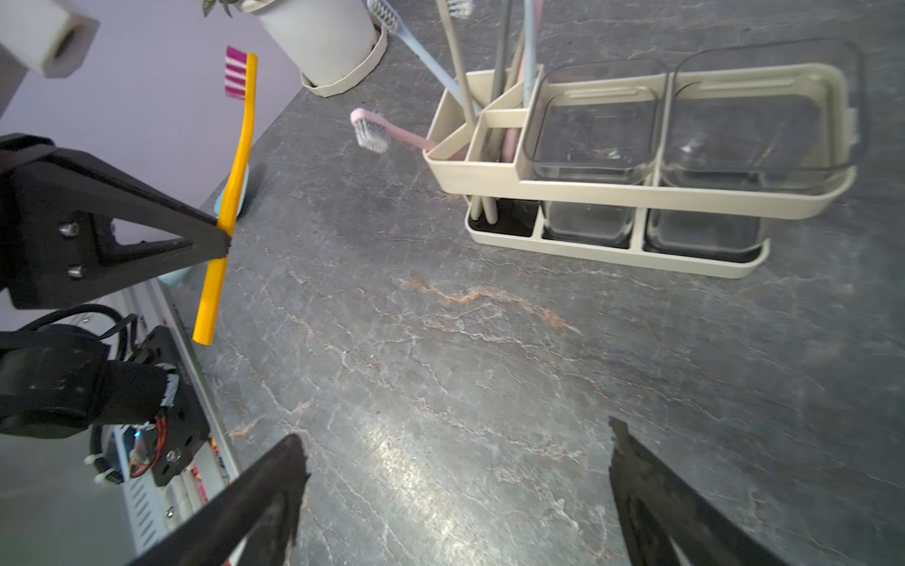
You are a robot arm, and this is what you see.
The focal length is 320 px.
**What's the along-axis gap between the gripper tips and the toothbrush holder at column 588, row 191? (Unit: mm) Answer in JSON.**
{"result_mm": 136}

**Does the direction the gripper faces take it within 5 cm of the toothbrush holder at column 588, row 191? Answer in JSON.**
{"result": false}

